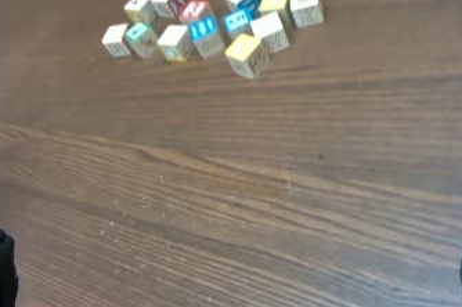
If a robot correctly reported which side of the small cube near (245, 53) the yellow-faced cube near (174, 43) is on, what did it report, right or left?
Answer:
left
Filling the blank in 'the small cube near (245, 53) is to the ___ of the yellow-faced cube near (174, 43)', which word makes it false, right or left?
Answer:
left
